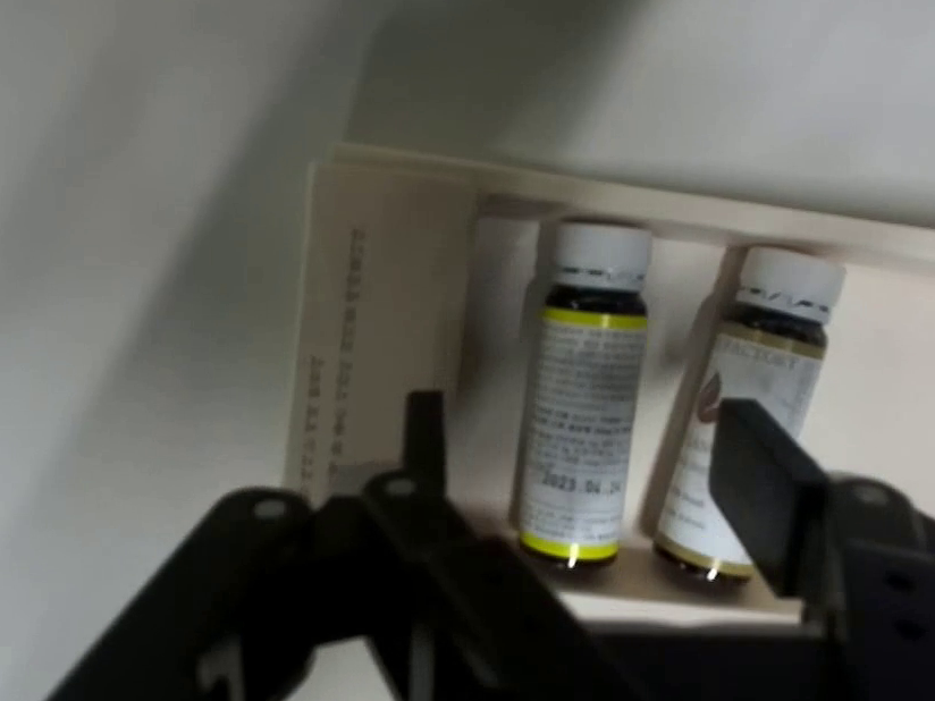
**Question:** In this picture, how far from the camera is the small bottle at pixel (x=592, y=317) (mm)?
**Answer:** Approximately 188 mm.

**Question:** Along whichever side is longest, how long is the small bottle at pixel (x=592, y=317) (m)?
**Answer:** Probably 0.080 m.

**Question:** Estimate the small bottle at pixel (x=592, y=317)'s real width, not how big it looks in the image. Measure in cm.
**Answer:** About 2.4 cm.

